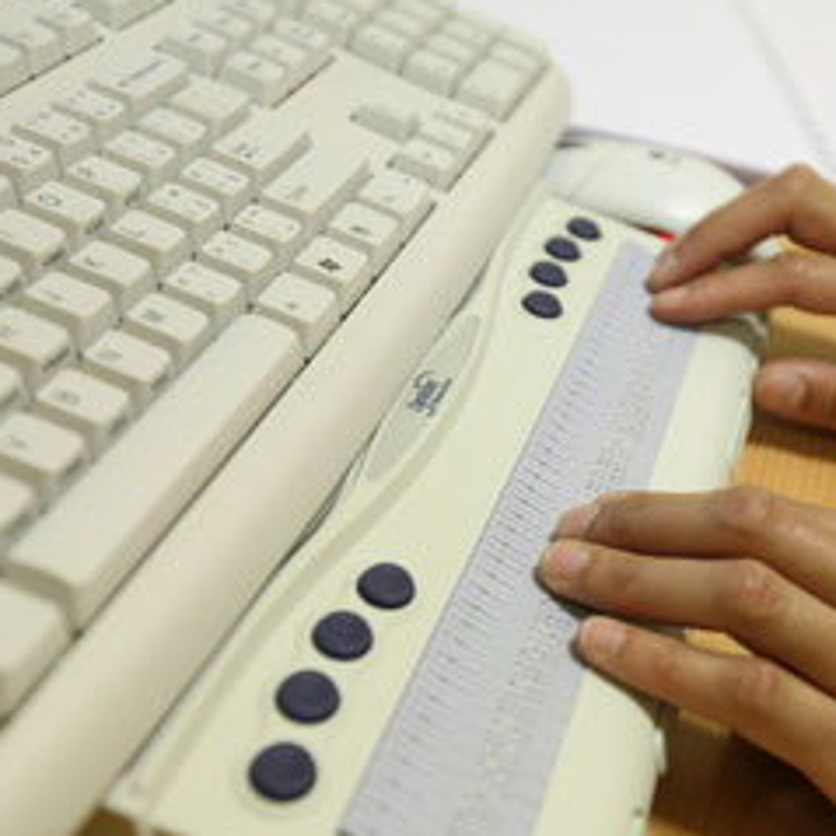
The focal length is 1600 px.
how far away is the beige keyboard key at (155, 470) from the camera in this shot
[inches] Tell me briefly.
The camera is 15.6in from the beige keyboard key at (155, 470).
